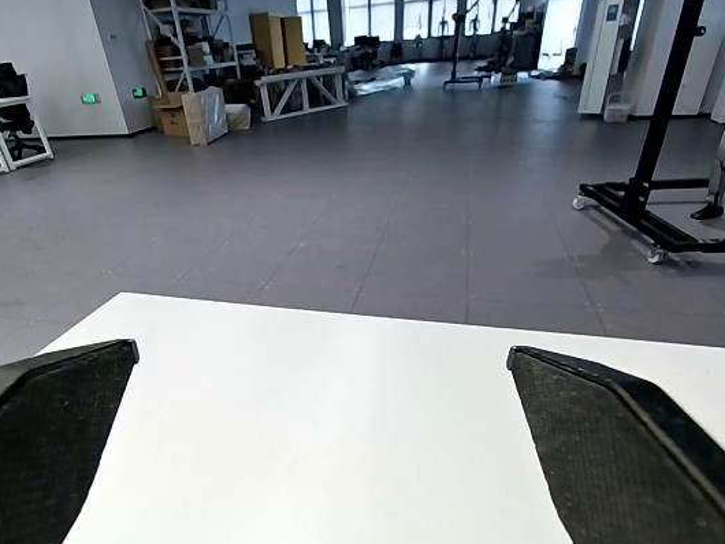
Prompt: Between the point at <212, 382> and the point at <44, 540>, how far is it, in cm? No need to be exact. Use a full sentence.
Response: The segment joining the point at <44, 540> and the point at <212, 382> has a length of 33 centimetres.

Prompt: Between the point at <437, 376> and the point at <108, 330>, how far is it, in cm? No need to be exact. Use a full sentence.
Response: The segment joining the point at <108, 330> and the point at <437, 376> has a length of 37 centimetres.

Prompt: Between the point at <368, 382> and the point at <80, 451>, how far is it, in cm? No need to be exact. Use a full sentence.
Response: The segment joining the point at <80, 451> and the point at <368, 382> has a length of 31 centimetres.

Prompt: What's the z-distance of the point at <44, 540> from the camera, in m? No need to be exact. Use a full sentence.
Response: The point at <44, 540> has a depth from the camera of 0.06 metres.

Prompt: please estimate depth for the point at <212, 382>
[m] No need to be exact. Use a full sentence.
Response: Measured from the camera, the point at <212, 382> is 0.37 metres away.

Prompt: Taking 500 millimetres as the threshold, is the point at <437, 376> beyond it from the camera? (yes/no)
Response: No.

